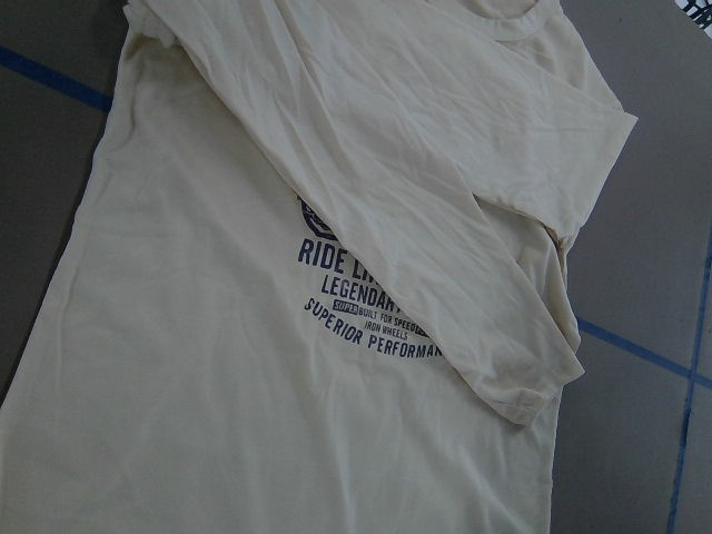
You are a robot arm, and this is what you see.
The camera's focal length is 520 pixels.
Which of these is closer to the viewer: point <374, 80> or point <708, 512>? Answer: point <374, 80>
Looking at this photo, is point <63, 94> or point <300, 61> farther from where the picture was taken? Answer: point <300, 61>
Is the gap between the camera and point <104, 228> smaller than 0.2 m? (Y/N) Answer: N.
